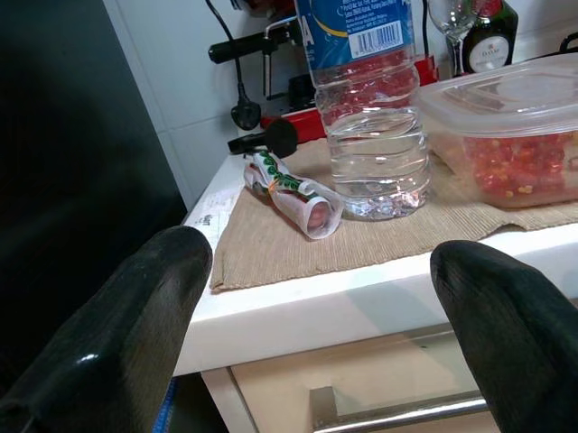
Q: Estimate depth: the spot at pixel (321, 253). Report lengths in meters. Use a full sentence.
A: The spot at pixel (321, 253) sits 0.221 m from the camera.
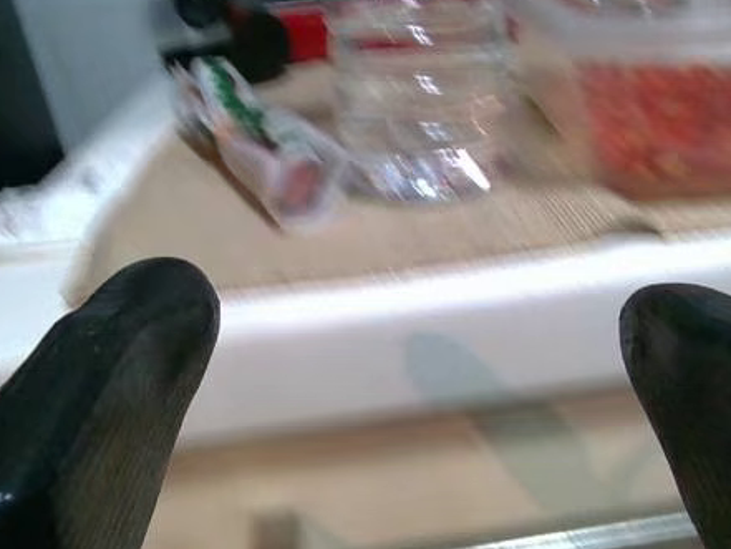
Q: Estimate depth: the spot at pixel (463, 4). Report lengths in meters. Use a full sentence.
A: The spot at pixel (463, 4) sits 0.205 m from the camera.
